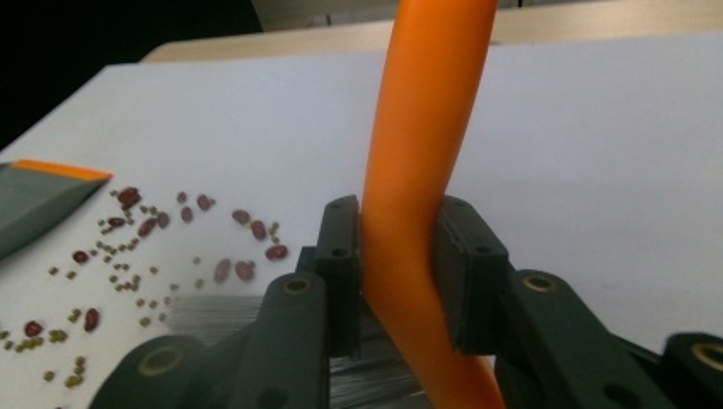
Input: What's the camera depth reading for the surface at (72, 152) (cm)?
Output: 40.7 centimeters
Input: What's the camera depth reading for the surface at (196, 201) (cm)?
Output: 28.3 centimeters
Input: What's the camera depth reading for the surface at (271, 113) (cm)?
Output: 33.9 centimeters
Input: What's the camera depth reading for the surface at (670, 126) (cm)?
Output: 20.8 centimeters
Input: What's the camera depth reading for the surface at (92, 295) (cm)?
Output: 25.3 centimeters
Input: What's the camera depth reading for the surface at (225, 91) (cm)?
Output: 39.5 centimeters
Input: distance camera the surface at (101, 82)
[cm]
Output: 52.5 centimeters
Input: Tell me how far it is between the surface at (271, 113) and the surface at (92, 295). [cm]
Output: 19.8 centimeters
